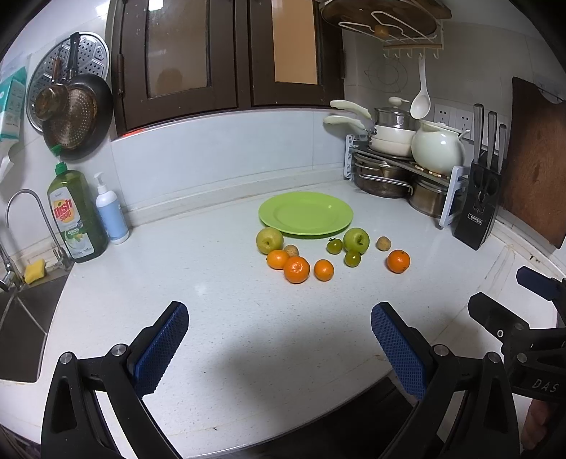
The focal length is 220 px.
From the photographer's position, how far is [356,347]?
0.776 ft

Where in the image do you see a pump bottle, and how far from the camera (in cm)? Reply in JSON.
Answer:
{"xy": [109, 211], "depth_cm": 40.4}

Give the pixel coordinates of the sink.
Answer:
(15, 320)

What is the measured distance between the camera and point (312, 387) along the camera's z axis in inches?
7.71

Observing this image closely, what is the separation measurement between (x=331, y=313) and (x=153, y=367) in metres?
0.262

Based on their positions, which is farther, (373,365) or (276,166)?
(276,166)

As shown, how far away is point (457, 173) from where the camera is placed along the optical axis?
381 millimetres

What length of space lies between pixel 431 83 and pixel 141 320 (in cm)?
97.7

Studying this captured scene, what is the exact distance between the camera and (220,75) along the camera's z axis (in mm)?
510

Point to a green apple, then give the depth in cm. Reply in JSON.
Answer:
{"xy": [356, 240], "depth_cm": 37.5}

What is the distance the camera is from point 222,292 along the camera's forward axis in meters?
0.327

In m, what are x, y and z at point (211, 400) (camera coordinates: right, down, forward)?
(-0.077, 0.185, 0.179)

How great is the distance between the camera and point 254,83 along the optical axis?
562 millimetres

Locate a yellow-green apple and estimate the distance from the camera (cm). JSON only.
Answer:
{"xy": [269, 240], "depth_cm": 38.5}

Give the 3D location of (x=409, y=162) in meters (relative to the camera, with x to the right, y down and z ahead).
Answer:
(0.361, -0.197, 0.541)

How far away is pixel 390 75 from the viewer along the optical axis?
1.812 ft

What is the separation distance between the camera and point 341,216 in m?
0.503

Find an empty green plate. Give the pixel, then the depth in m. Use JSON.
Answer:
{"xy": [305, 214], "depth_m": 0.534}

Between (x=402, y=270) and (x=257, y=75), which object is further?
(x=257, y=75)

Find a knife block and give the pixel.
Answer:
[478, 208]

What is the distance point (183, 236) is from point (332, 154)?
1.798 feet

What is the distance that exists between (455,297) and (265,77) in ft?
2.416

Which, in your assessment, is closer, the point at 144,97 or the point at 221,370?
the point at 221,370
